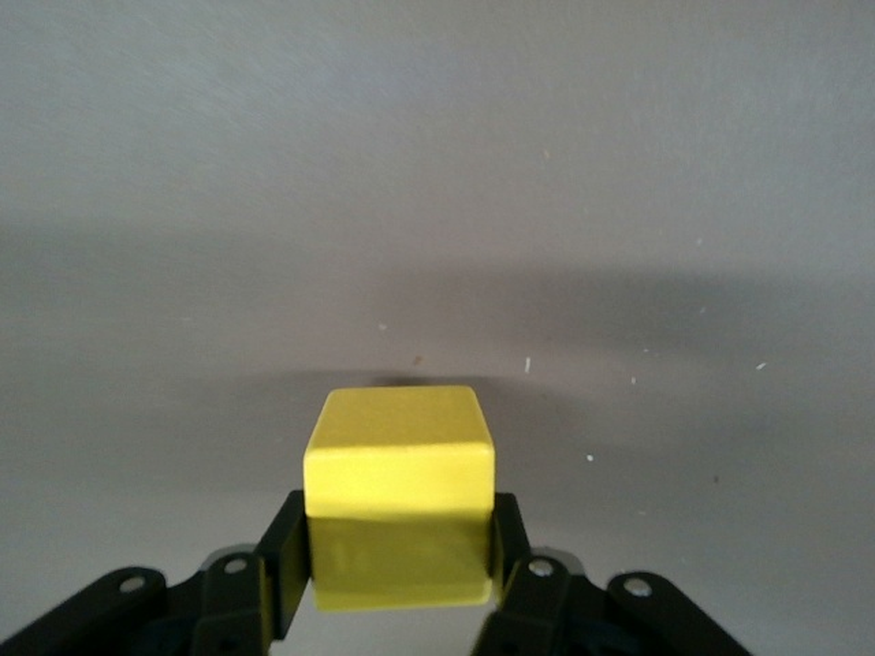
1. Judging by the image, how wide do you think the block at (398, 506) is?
roughly 2.0 inches
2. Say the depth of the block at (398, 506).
roughly 5.5 inches
